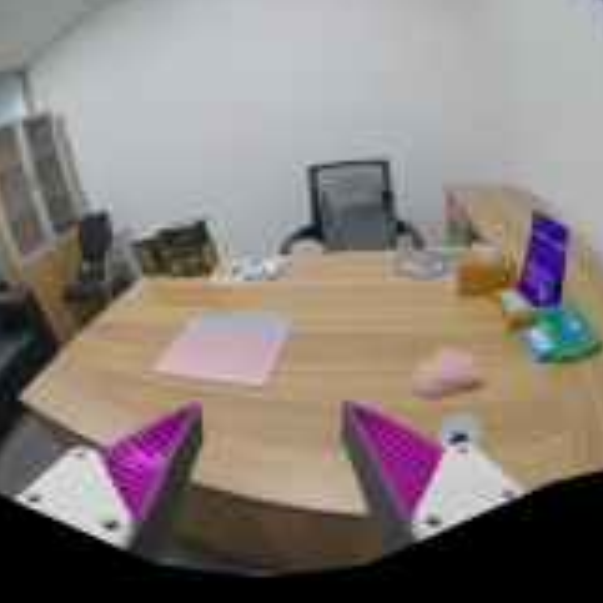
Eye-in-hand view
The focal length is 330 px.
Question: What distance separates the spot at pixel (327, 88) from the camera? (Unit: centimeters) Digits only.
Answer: 162.9

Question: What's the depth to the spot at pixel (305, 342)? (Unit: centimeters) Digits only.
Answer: 65.0

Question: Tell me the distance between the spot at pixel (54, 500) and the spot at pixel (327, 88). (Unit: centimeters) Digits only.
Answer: 205.6

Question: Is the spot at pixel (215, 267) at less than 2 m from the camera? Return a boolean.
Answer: True

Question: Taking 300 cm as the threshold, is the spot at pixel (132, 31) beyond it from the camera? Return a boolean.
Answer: False

